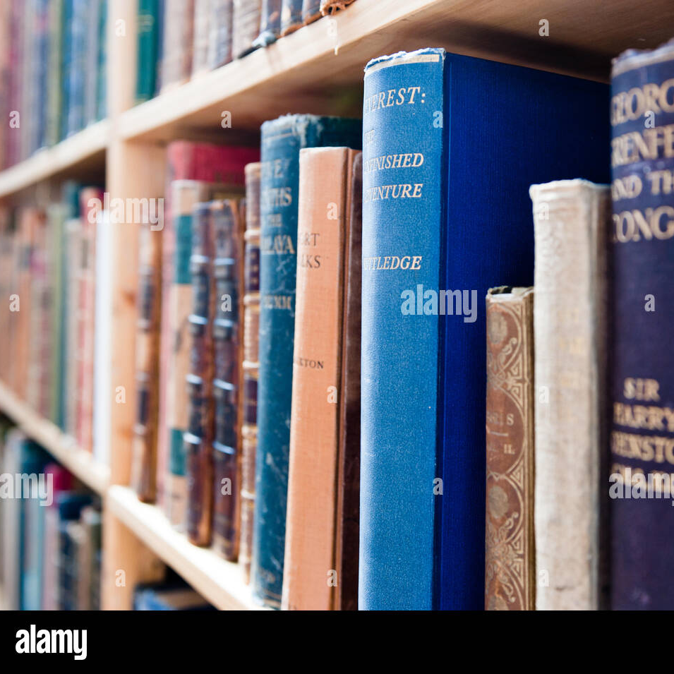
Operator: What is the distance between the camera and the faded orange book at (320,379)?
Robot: 502 millimeters
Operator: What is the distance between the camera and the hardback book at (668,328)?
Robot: 380 millimeters
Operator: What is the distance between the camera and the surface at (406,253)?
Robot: 452 millimeters
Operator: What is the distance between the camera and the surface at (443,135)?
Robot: 446 millimeters
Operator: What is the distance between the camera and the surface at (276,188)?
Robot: 544 millimeters
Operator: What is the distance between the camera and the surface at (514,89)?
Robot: 471 millimeters
